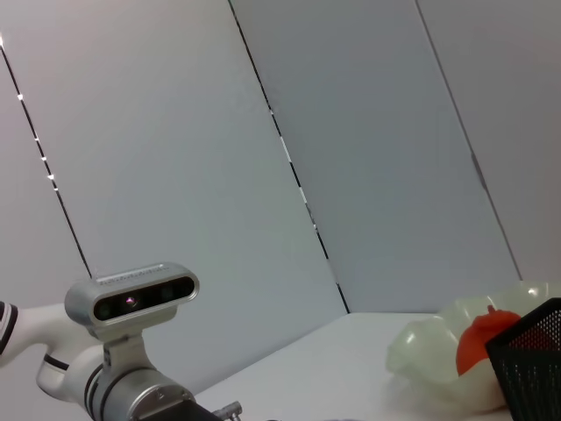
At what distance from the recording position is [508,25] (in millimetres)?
578

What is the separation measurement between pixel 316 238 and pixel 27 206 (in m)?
0.507

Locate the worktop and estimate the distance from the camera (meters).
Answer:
(351, 337), 0.872 meters

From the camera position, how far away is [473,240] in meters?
0.719

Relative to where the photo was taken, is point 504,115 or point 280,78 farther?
point 280,78

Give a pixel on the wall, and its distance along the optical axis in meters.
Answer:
(176, 132), 0.948 meters

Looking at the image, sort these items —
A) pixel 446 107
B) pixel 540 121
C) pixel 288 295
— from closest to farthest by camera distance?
pixel 540 121 → pixel 446 107 → pixel 288 295

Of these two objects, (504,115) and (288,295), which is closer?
(504,115)

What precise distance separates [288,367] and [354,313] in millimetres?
231

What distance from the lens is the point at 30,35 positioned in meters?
0.869

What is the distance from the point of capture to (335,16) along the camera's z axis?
79.7 cm

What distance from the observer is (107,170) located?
0.893 meters

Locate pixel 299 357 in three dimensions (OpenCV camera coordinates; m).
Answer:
(0.021, 0.238, 0.867)

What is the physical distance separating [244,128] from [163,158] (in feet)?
0.541

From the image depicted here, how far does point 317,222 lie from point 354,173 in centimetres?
17.3

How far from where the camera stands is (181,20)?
3.211ft

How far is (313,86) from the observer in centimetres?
89.6

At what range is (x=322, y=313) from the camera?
1016mm

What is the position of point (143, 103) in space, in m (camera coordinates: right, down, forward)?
(-0.249, -0.188, 0.931)
